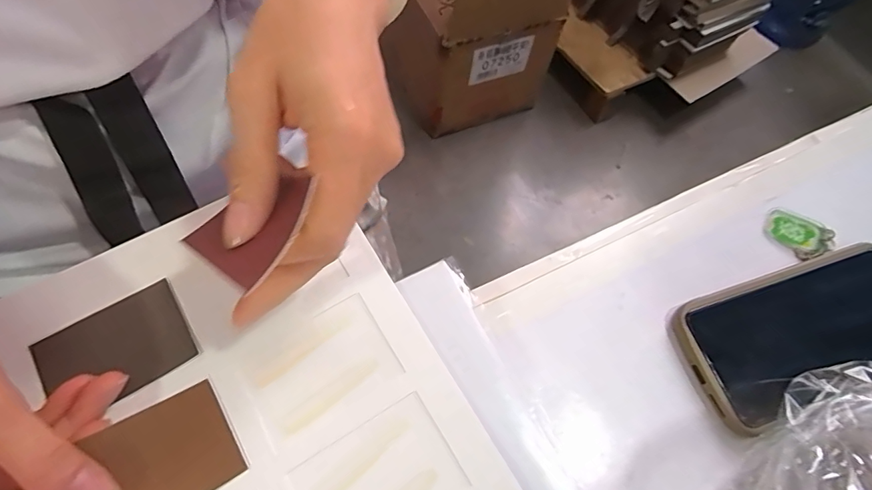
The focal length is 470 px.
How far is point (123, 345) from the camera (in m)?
0.230
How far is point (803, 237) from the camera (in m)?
0.329
